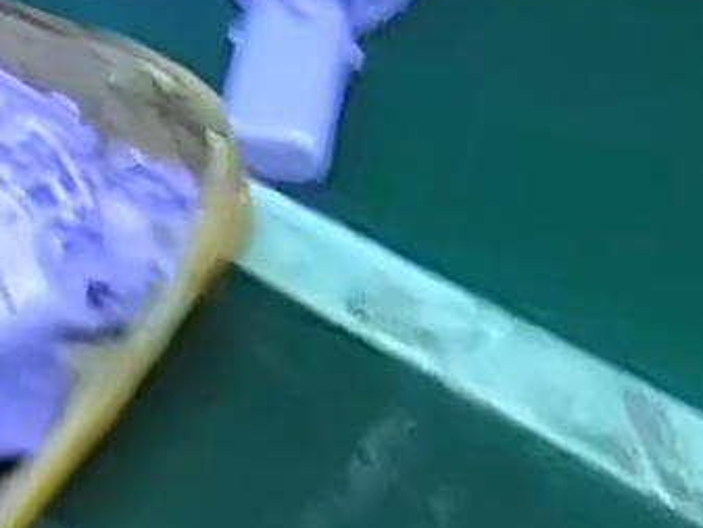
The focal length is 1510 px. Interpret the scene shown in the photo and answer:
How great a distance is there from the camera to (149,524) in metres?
0.48

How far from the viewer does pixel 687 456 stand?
0.52 meters

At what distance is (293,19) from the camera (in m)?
0.65

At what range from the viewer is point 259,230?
1.867 ft

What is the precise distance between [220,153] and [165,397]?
0.09 meters

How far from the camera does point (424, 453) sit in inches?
20.18

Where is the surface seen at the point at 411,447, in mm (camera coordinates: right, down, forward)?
(20, 62, 513)

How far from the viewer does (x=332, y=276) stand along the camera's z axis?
560 mm

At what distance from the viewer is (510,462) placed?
0.51 m

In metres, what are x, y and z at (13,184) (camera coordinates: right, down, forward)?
(-0.118, -0.028, 0.522)

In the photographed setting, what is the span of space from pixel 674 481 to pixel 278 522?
0.438 ft

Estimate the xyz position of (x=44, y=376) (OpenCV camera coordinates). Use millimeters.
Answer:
(-100, 37, 485)

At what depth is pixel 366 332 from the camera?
542 mm

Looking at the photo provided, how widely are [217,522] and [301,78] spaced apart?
0.22 meters

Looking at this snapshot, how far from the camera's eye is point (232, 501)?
19.29 inches
